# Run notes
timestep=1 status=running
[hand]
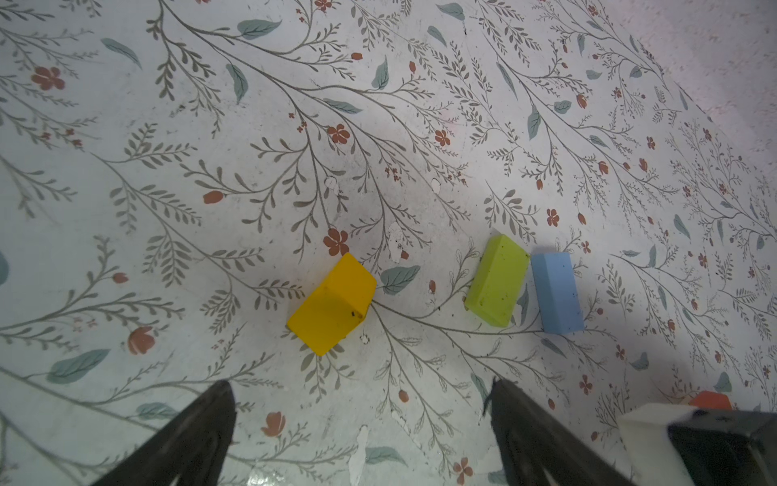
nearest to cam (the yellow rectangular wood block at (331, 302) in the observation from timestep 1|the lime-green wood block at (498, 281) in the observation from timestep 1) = the yellow rectangular wood block
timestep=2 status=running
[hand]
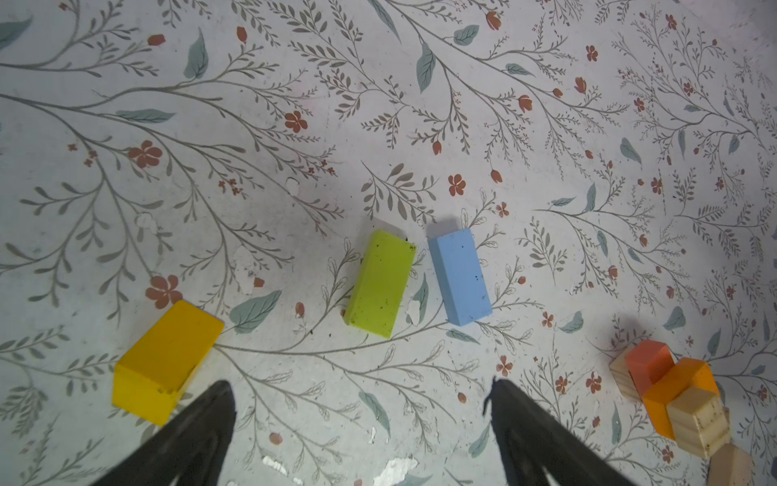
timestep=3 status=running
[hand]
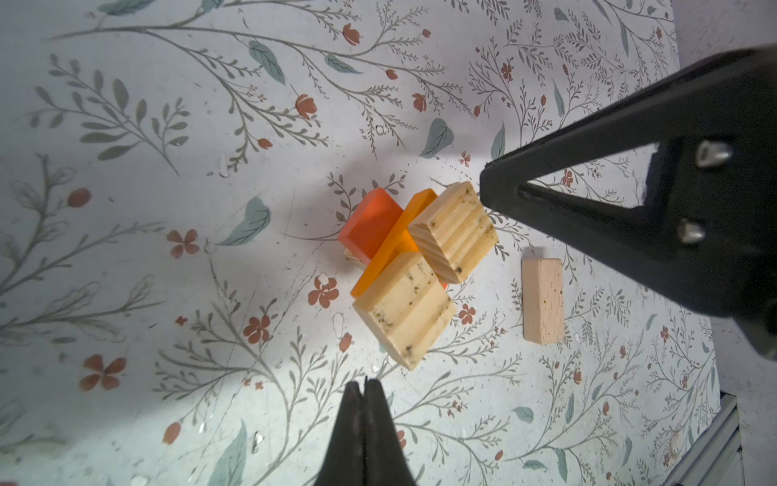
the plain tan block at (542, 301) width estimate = 3.1cm
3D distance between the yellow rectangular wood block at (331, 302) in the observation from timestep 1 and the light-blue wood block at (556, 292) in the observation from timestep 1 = 18.7cm
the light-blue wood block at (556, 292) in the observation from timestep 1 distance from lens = 22.0cm
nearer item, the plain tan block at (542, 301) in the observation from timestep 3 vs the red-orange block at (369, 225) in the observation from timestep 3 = the red-orange block
